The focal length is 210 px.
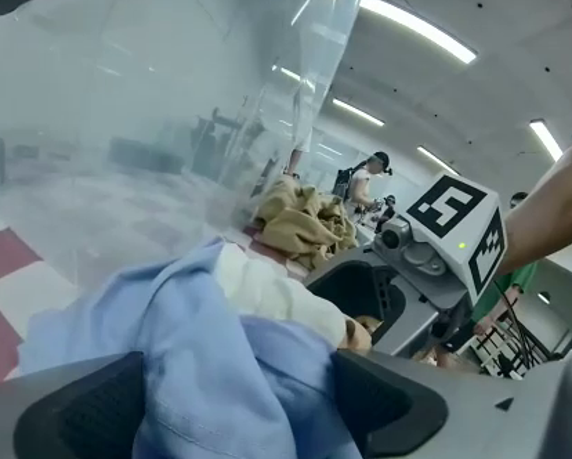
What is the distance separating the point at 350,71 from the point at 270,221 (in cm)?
538.4

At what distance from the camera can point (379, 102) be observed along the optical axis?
4663mm

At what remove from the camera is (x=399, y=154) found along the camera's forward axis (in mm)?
5362

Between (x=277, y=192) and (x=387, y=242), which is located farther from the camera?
(x=277, y=192)

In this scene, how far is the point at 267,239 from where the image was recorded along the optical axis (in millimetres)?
450

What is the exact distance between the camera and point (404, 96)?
4149 millimetres

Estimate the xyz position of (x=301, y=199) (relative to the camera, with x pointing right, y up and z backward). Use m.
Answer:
(0.038, 0.069, -0.495)

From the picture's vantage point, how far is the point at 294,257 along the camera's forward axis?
1.506 feet

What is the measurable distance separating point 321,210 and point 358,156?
5613 millimetres

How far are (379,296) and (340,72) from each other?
18.599ft

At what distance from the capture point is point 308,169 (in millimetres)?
5759

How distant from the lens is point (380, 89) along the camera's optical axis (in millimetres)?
4302

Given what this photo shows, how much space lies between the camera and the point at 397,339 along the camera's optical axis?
14.1 centimetres

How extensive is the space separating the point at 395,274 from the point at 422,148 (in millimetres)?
5707

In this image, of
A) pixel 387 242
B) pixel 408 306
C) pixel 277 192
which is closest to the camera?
pixel 408 306

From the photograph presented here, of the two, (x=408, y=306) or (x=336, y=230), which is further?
(x=336, y=230)

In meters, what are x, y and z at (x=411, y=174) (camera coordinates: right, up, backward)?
(3.497, 1.541, -5.610)

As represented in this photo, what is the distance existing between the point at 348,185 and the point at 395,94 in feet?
12.655

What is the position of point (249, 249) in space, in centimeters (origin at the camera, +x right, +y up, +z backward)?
(-7.2, -4.0, -41.0)

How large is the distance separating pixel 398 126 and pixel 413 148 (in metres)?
0.702

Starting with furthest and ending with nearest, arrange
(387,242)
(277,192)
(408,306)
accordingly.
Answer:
(277,192) > (387,242) > (408,306)

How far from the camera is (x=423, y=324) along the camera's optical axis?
0.144m
